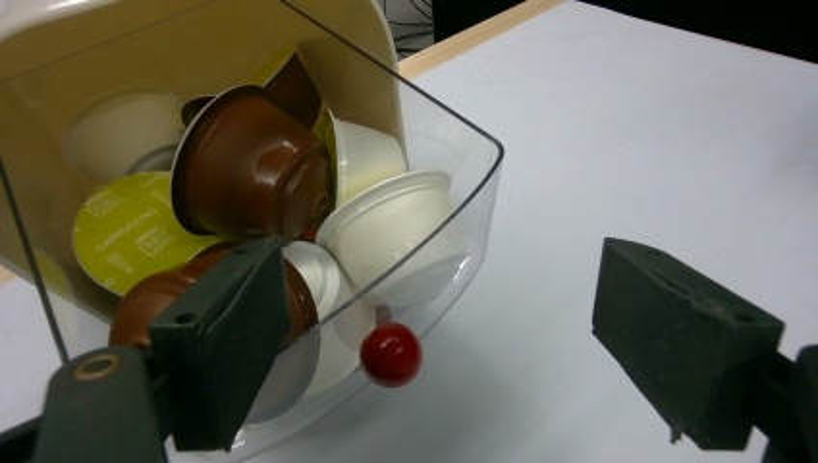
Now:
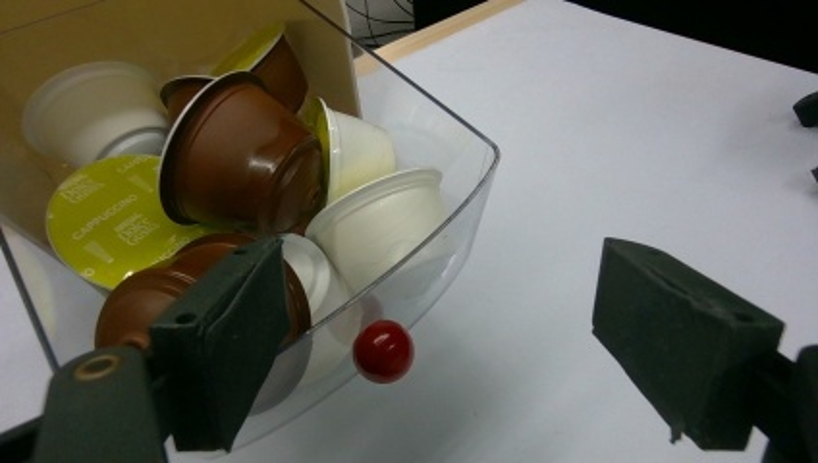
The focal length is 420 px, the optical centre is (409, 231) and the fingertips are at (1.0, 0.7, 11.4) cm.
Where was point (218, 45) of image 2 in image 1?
[238, 67]
